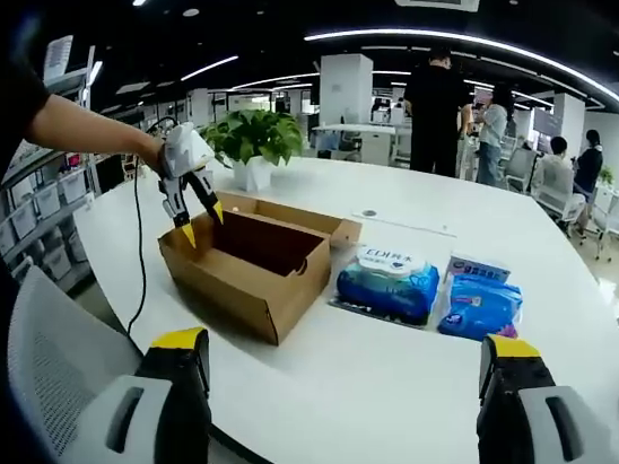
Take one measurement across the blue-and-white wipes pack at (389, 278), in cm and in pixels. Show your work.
Physical span ≈ 10.1 cm
Opposite edges: (377, 313), (399, 251)
Span in pixels = sqrt((399 - 377)^2 + (313 - 251)^2) = 66 px
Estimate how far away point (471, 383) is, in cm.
22.3
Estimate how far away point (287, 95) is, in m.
5.230
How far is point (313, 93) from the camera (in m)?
5.157
